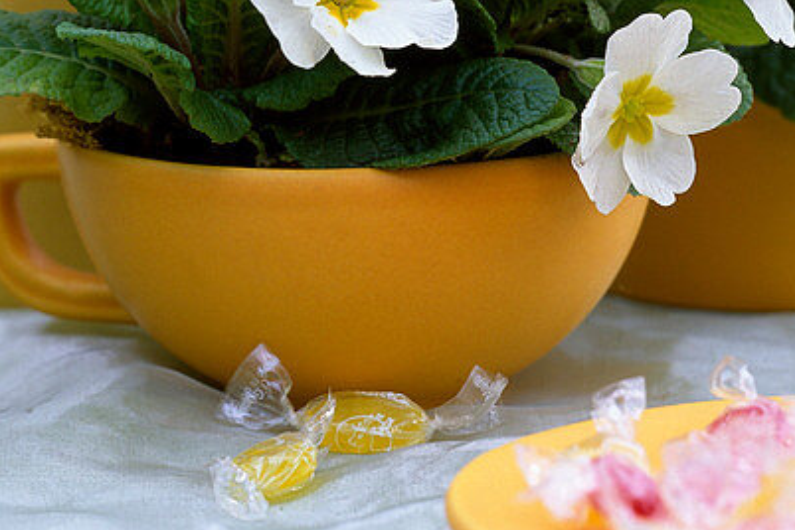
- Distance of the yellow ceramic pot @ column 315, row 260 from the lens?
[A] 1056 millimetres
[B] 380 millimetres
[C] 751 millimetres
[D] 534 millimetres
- [C]
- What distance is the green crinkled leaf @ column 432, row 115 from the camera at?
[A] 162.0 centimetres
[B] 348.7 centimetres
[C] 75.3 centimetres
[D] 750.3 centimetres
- [C]
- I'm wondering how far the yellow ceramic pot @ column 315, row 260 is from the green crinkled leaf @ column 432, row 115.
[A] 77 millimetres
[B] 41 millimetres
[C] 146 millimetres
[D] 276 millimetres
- [B]
